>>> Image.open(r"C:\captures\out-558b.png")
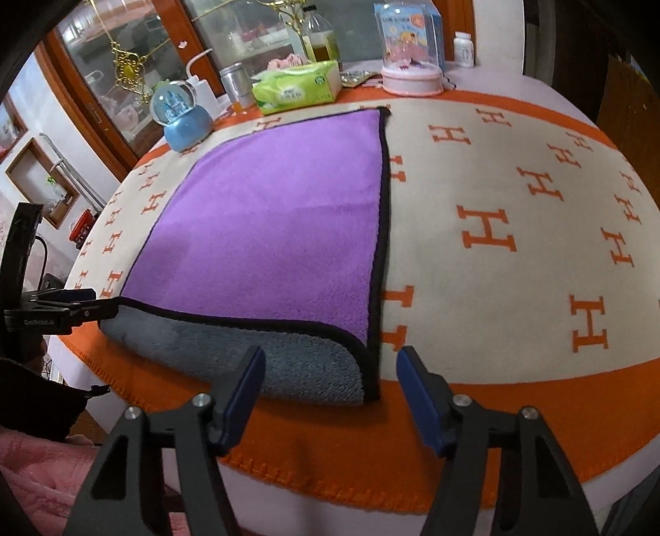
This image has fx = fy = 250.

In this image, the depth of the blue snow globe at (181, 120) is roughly 33.7 cm.
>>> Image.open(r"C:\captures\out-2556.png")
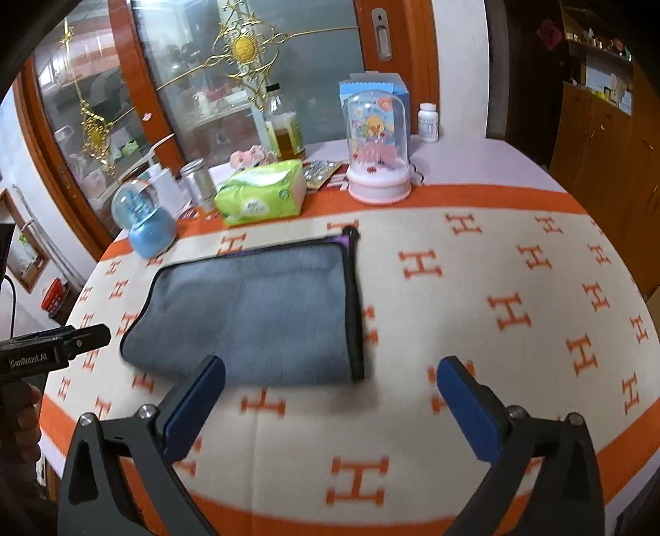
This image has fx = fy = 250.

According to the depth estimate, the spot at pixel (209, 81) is 48.6 cm from the camera.
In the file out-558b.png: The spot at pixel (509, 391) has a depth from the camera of 11.4 cm.
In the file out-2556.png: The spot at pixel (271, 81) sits 51.2 cm from the camera.
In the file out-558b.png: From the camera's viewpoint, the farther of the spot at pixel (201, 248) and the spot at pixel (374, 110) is the spot at pixel (374, 110).
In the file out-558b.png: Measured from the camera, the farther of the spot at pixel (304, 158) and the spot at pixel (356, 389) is the spot at pixel (304, 158).
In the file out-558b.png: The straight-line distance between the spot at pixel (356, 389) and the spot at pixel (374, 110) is 32.2 cm.
